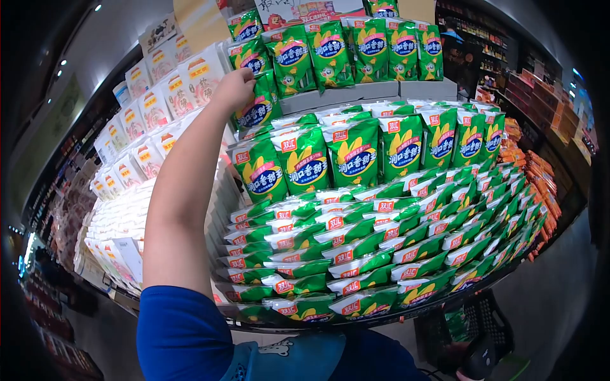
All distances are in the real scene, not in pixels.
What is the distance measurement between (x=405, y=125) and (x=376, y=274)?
29.1 cm

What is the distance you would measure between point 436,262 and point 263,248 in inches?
11.76

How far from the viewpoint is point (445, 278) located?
23.5 centimetres

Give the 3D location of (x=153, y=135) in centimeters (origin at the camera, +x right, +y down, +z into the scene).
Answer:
(-42.8, -18.0, 40.9)

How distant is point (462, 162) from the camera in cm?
36.2

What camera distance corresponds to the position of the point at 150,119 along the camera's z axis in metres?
0.466

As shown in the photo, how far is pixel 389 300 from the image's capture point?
25.6cm

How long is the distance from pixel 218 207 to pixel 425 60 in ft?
2.196

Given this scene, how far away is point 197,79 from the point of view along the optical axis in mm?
372

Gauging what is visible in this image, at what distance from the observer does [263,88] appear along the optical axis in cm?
37.7

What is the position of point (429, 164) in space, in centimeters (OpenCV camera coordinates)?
(28.9, -8.1, 38.1)

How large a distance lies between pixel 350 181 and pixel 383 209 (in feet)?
0.331

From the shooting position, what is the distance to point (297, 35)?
35.9 cm

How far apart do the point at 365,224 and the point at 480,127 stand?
39.4cm

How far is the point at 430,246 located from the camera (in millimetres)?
272

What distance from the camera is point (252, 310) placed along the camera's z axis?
0.862ft

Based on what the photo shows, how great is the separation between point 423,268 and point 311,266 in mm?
180

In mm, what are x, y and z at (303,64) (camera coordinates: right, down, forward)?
(-4, -339, 408)
